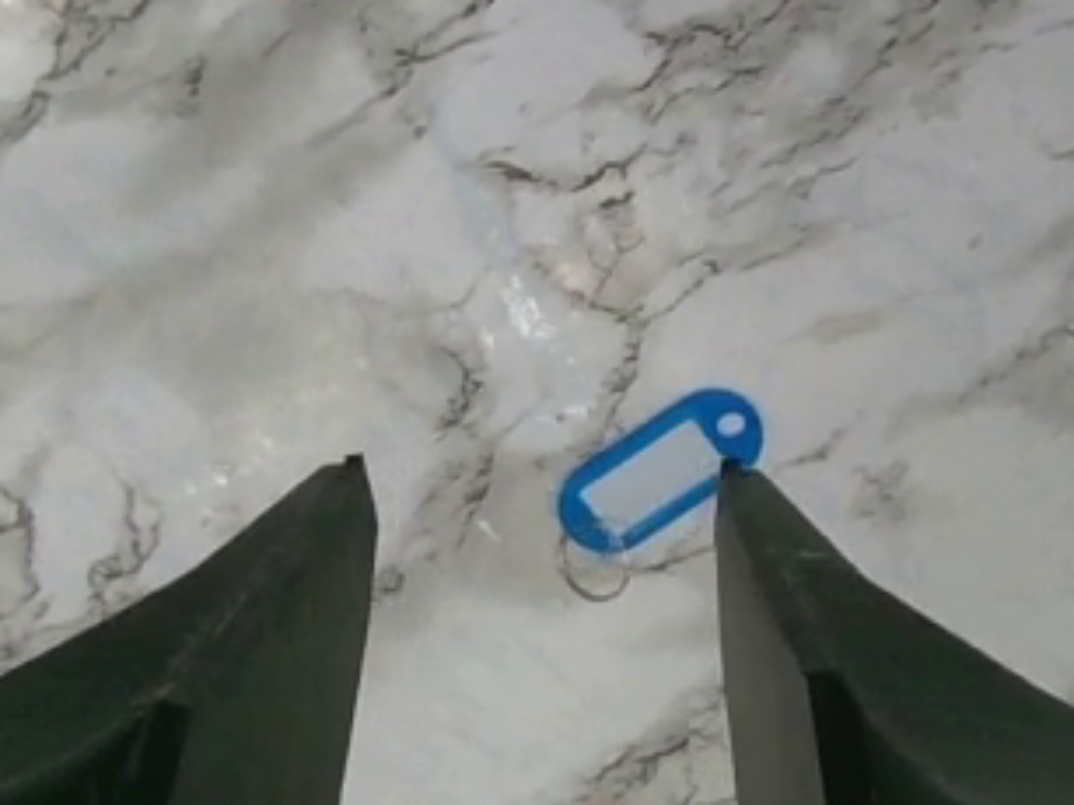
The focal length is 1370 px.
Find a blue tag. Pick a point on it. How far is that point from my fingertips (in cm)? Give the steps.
Where the fingertips would meet: at (541, 501), depth ≈ 14.9 cm
Blue tag: at (641, 484), depth ≈ 29.9 cm
Ahead = object depth − fingertip depth = 29.9 − 14.9 = 15.0 cm
Right of the fingertips ≈ 1.5 cm
Down from the fingertips ≈ 1.5 cm
Straight-line distance = √(ahead² + right² + down²) = √(15.0² + 1.5² + 1.5²) = 15.1 cm
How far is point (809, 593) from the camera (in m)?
0.105
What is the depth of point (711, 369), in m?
0.291
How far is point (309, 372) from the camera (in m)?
0.289
